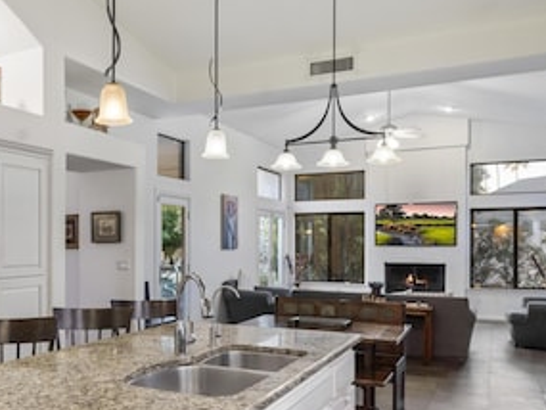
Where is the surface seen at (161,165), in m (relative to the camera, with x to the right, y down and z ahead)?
(-1.56, -0.53, 7.44)

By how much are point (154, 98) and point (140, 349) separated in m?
3.88

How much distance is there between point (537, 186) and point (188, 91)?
715 centimetres

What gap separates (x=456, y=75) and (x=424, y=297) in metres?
3.16

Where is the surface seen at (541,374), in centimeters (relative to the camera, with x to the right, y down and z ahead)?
(281, 184, 626)

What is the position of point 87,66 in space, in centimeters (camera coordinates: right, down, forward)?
(-170, -125, 487)

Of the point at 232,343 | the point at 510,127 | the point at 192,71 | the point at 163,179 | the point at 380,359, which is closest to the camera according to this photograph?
the point at 232,343

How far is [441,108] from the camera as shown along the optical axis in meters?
10.2

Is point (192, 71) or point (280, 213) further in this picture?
point (280, 213)

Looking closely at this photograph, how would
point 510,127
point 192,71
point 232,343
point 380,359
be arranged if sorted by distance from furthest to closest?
point 510,127 > point 192,71 > point 380,359 > point 232,343

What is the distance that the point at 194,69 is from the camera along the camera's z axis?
5.96m

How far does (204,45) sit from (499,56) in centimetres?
260

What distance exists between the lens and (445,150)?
10.8m

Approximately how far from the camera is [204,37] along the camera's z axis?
5380 mm

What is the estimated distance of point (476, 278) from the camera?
10.7m

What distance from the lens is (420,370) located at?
6.30m

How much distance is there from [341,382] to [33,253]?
2.85m

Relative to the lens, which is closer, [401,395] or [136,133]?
[401,395]

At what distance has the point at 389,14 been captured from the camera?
4875mm

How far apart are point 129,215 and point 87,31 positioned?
1864 millimetres

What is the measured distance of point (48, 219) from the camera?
4.42 meters

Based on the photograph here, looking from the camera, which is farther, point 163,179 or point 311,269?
point 311,269

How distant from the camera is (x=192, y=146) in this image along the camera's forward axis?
8063mm
